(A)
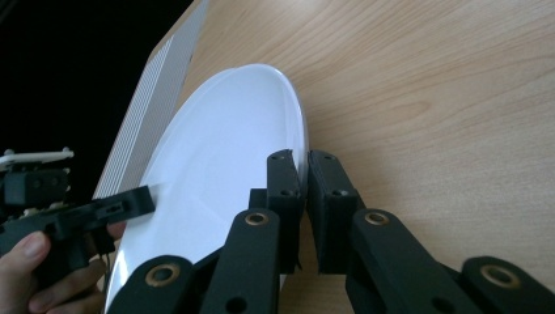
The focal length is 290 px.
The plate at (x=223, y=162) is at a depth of 21.0 centimeters.
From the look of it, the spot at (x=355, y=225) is 6.9 centimeters from the camera.
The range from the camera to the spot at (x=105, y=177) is 57.1 centimeters.
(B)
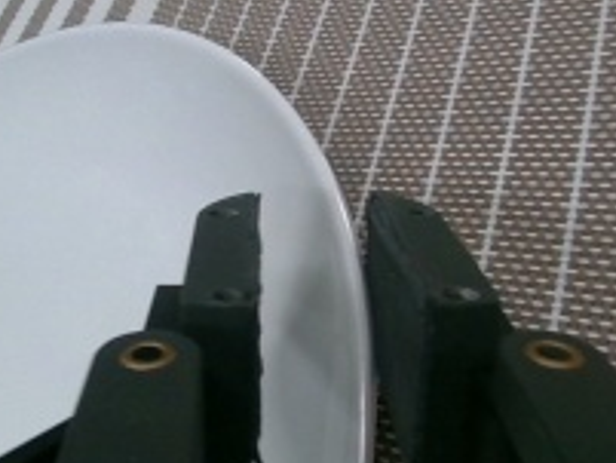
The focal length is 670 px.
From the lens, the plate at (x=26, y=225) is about 17.4 centimeters away.
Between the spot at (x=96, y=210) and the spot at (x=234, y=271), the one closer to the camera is the spot at (x=234, y=271).
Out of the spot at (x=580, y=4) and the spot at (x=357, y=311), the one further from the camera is the spot at (x=580, y=4).
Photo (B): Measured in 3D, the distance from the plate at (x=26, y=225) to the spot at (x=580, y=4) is 14.2 centimeters.
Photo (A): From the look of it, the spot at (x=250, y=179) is 18.2 centimeters from the camera.
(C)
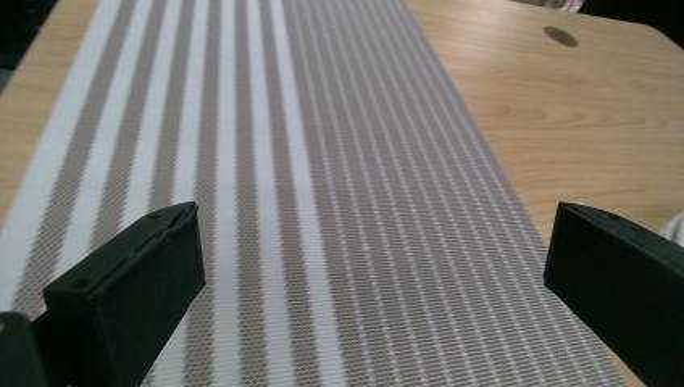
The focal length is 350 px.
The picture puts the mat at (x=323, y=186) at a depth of 21.8 centimeters.
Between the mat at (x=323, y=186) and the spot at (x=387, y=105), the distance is 10.5 centimeters.
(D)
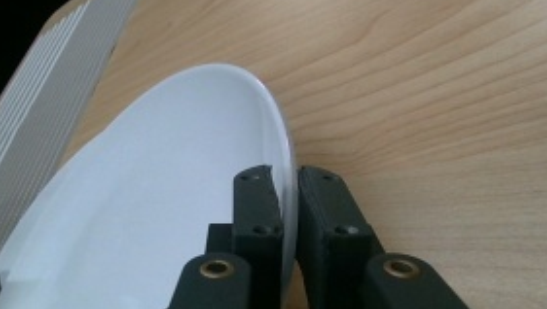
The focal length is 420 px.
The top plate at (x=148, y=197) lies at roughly 20.7 centimeters from the camera.
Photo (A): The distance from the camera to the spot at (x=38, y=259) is 20.4 centimeters.
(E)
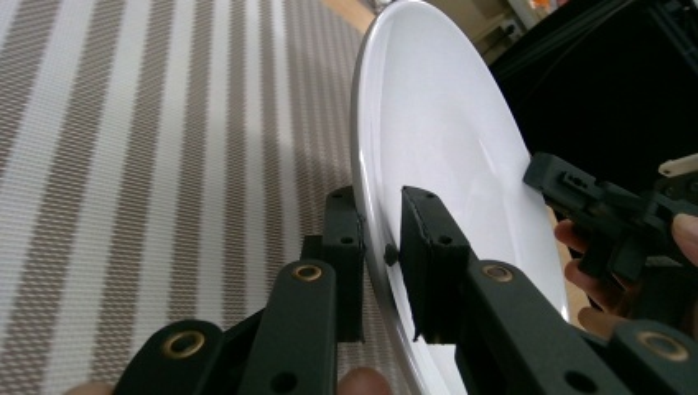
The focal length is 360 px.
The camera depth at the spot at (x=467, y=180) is 19.9 centimeters.
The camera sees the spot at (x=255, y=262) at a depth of 17.6 centimeters.
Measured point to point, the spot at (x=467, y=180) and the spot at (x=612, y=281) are 13.9 centimeters apart.
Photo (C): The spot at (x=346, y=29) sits 34.2 centimeters from the camera.
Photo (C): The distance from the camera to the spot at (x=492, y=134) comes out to 29.4 centimeters.
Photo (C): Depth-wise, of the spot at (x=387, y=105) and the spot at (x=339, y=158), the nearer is the spot at (x=339, y=158).
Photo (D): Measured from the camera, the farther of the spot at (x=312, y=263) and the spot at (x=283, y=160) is the spot at (x=283, y=160).
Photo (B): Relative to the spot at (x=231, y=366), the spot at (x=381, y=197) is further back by 2.7 centimeters.
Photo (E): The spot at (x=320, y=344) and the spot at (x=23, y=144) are 14.0 centimeters apart.
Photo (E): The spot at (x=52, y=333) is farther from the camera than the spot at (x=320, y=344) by 5.9 centimeters.
